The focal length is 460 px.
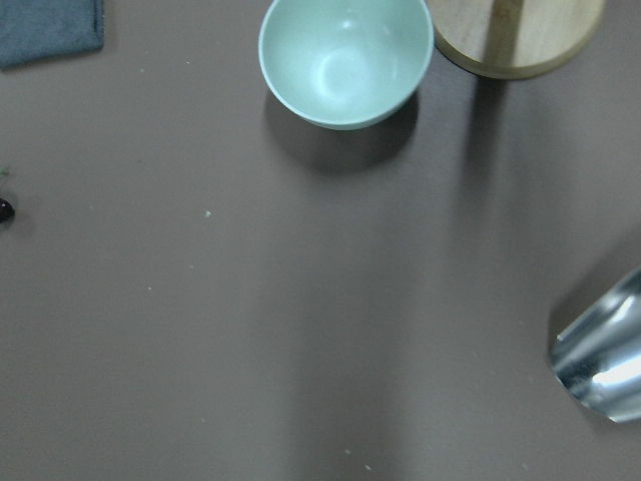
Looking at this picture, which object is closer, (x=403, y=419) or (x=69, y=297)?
(x=403, y=419)

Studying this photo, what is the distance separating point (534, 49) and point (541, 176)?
105mm

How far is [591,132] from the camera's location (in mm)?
372

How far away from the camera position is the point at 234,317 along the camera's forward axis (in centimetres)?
39.8

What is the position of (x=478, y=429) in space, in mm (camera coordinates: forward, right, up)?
(357, 121, -147)

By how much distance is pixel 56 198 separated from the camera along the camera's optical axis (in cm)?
43.9

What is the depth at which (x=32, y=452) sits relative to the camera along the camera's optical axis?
1.348 feet

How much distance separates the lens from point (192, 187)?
41.9cm

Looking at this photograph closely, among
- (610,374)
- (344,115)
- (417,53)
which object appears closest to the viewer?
(610,374)

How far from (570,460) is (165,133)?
0.431m

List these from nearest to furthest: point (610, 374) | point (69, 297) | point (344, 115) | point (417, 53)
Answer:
point (610, 374), point (417, 53), point (344, 115), point (69, 297)

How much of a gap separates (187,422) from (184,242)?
154mm

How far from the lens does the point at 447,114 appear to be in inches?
15.45

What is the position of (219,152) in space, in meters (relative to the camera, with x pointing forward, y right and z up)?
(0.419, -0.092, 0.078)

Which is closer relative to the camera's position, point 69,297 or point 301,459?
point 301,459

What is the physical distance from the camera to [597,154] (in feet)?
1.211

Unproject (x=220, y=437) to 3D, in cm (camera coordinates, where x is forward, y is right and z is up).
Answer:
(38.6, -8.4, -16.6)

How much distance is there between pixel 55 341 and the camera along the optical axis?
0.421 metres

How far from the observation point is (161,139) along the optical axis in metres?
0.430

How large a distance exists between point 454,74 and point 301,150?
0.477ft

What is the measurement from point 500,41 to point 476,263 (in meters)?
0.185

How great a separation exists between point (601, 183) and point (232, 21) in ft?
1.152

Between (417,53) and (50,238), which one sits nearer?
(417,53)
